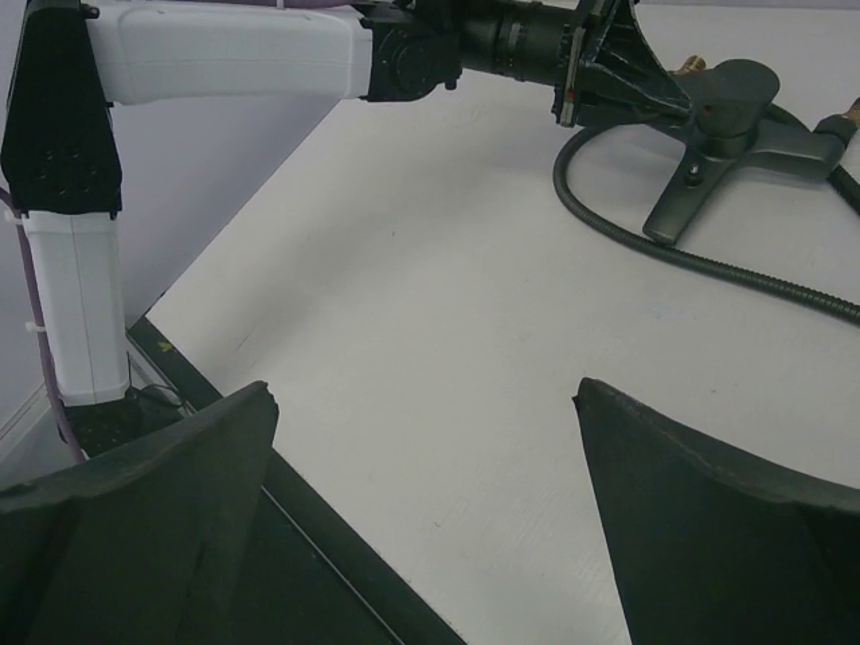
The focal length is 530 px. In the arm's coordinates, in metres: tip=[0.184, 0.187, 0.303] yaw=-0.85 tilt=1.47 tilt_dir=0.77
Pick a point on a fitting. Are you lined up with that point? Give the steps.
Fitting: pixel (726, 101)
Going straight down, the gripper lands at: (586, 556)
Offset right in the picture ~ 0.170 m
Offset up in the picture ~ 0.303 m
Picture right, in the arm's axes = (cos(yaw), sin(yaw)) = (cos(-0.85), sin(-0.85)) = (0.660, -0.751)
Picture up, in the arm's axes = (-sin(yaw), cos(yaw)) = (0.751, 0.660)
Move = offset right * picture right + offset up * picture up = 0.170 * (0.660, -0.751) + 0.303 * (0.751, 0.660) = (0.340, 0.072) m
New position = tip + move = (0.184, 0.187) + (0.340, 0.072) = (0.524, 0.259) m
Length of the move = sqrt(0.340**2 + 0.072**2) = 0.348 m
Lined up (within 0.02 m)? 0.348 >= 0.02, so no
